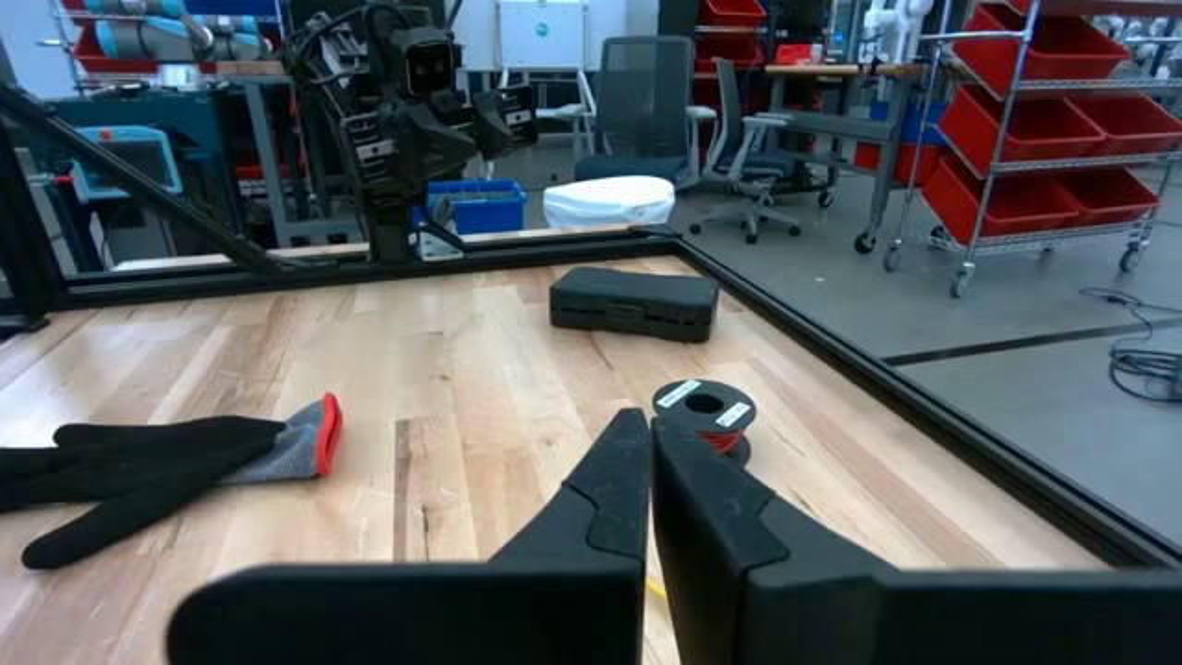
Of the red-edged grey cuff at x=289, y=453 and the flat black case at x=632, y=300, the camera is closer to the red-edged grey cuff.
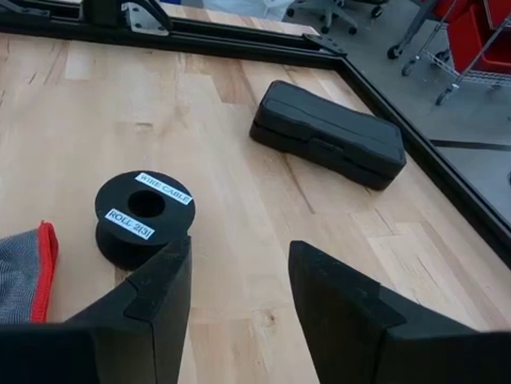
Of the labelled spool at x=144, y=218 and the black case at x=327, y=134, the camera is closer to the labelled spool.
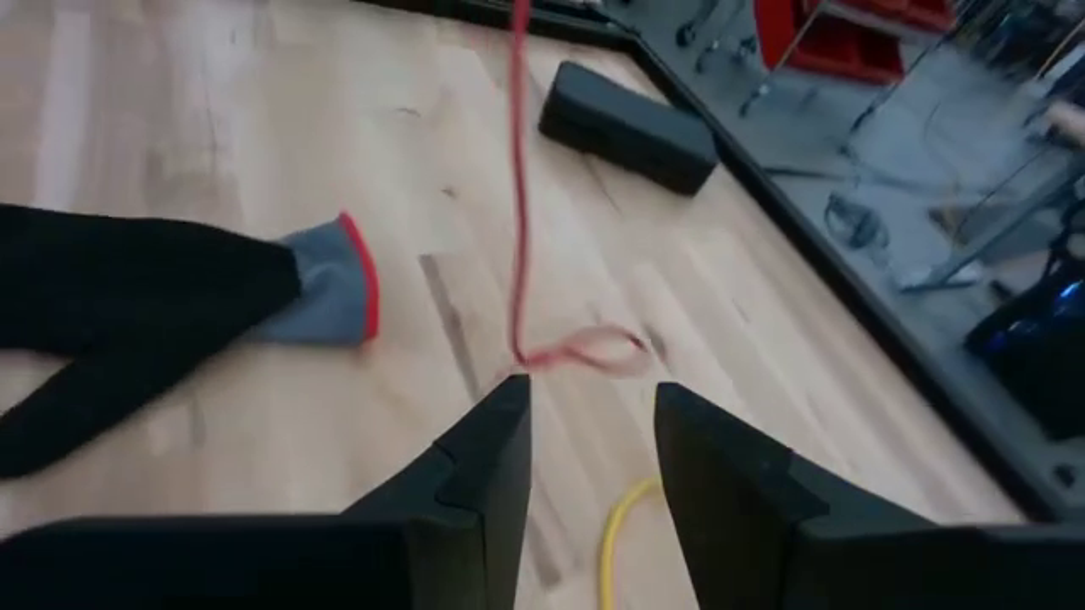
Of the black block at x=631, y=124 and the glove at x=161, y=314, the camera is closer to the glove.
